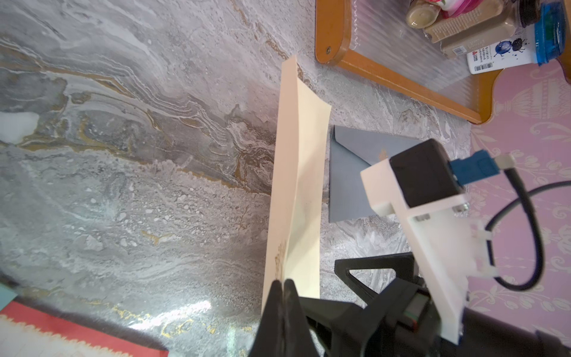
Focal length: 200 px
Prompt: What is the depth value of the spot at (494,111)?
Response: 0.508 m

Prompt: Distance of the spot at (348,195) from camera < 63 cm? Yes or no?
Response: Yes

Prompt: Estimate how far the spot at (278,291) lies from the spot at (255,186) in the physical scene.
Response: 0.113 m

